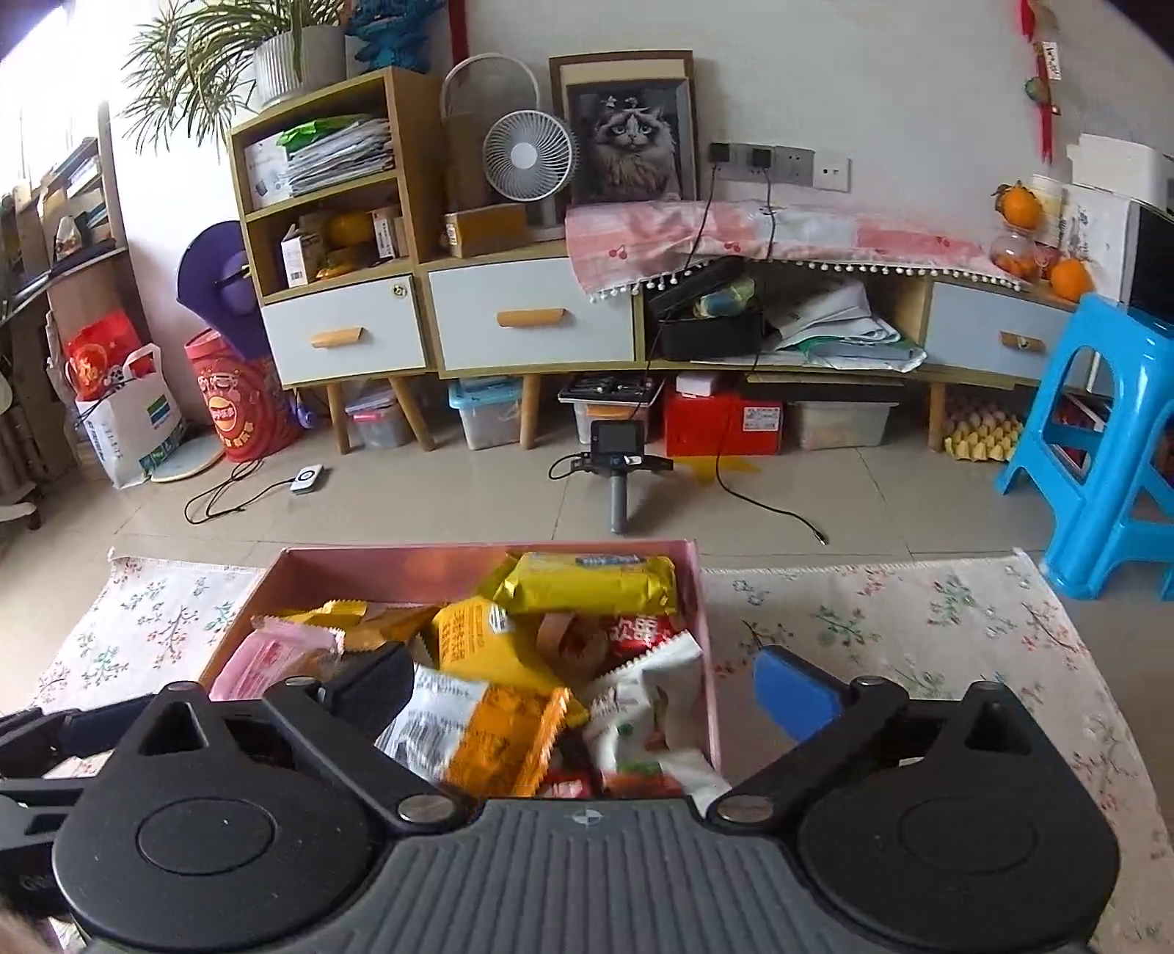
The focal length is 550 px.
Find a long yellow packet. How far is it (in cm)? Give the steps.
Location: (588, 584)
Edges: (500, 582), (675, 586)
Size in pixels = sqrt((675 - 500)**2 + (586 - 582)**2) = 175 px
Physical size ~ 7.6 cm
Depth = focal length * physical size / size in pixels = 550 * 7.6 / 175 = 23.9 cm
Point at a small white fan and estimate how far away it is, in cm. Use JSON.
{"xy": [532, 157], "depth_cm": 83.6}
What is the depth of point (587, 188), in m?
0.976
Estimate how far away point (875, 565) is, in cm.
31.3
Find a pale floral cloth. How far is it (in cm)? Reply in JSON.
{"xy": [935, 627], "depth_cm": 26.9}
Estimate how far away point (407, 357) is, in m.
0.973
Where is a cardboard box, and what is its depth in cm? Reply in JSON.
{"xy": [486, 230], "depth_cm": 84.3}
